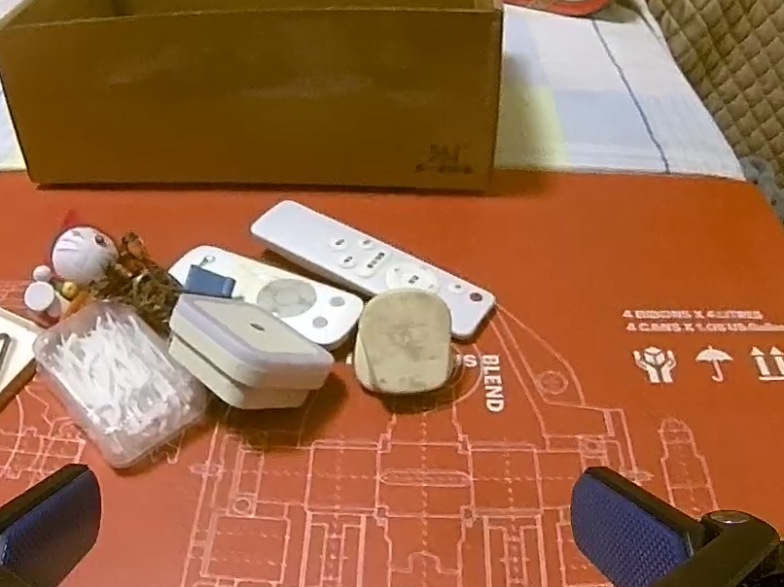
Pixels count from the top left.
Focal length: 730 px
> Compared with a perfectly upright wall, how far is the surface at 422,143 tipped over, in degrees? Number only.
1
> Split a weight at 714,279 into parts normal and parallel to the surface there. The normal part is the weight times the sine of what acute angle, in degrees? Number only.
90
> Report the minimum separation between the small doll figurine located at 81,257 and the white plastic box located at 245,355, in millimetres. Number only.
83
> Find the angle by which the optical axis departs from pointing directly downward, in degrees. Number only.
47
